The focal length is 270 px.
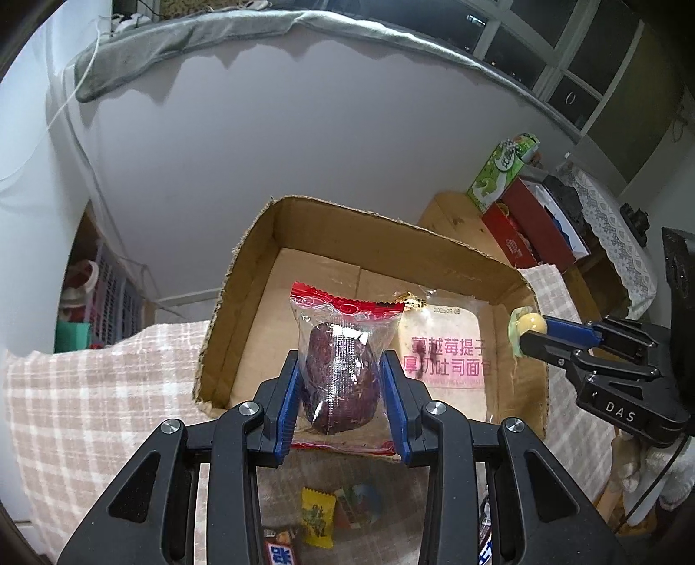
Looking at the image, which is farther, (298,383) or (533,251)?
(533,251)

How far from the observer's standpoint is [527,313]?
0.167 metres

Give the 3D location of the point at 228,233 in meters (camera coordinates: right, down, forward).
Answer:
(-0.309, -0.150, 0.671)

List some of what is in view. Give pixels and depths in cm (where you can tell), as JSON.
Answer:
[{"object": "checked cloth", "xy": [87, 391]}, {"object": "open cardboard box", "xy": [261, 244], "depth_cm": 20.0}, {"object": "yellow candy", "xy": [319, 517], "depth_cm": 13.6}, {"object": "dark red date snack", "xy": [341, 370], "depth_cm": 10.2}]

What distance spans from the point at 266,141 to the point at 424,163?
0.429 metres

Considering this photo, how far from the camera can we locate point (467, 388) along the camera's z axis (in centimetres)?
17.9

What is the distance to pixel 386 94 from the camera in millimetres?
445

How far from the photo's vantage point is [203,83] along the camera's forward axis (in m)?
0.314

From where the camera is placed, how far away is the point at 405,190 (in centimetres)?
74.2

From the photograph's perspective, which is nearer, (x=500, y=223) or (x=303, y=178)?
(x=303, y=178)

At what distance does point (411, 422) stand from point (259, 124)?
543mm

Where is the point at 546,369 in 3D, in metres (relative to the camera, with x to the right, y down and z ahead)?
(0.178, 0.071, 0.175)

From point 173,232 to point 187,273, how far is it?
7.58 inches

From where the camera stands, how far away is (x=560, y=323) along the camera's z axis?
15.4 centimetres

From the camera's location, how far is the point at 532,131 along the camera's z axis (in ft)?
1.957

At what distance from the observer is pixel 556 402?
0.759 feet

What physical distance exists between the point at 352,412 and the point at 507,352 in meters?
0.214

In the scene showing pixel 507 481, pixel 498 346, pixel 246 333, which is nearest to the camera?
pixel 507 481
